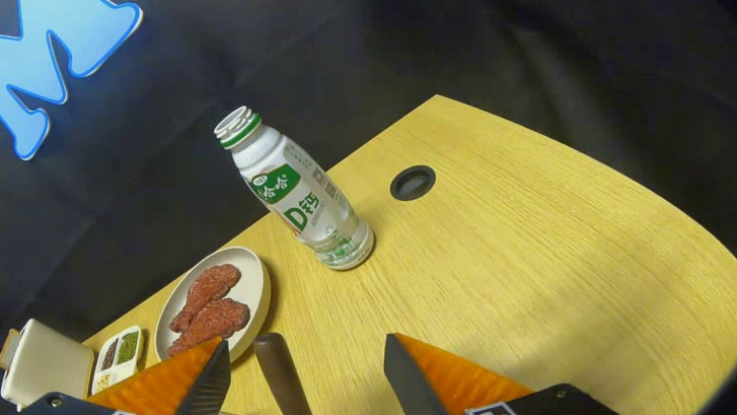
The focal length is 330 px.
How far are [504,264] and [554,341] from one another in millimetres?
87

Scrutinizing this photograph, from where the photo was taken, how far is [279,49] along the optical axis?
414 mm

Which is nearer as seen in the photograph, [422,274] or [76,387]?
[422,274]

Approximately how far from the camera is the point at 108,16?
0.935 feet

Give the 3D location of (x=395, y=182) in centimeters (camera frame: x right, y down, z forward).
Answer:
(3.4, -3.5, 40.1)

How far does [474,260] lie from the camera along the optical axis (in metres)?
0.27

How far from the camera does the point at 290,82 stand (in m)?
0.45

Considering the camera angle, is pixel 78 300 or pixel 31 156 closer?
pixel 31 156

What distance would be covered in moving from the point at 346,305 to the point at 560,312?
0.19 meters

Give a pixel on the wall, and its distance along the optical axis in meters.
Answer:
[460, 5], 0.471 meters

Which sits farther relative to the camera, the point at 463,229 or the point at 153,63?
the point at 153,63

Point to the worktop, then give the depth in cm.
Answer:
(541,279), 22.3 cm

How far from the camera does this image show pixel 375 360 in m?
0.24

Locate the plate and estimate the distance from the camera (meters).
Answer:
(247, 284), 0.380 meters

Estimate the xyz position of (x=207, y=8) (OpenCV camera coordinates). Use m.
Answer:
(-0.208, -0.325, 0.344)

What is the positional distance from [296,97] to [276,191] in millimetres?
268

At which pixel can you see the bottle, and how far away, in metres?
(298,188), 0.261 metres

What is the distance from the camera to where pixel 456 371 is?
4.17 inches

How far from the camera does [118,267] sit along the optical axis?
1.524 feet

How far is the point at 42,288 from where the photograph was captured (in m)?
0.41

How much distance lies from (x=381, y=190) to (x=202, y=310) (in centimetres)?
28.7
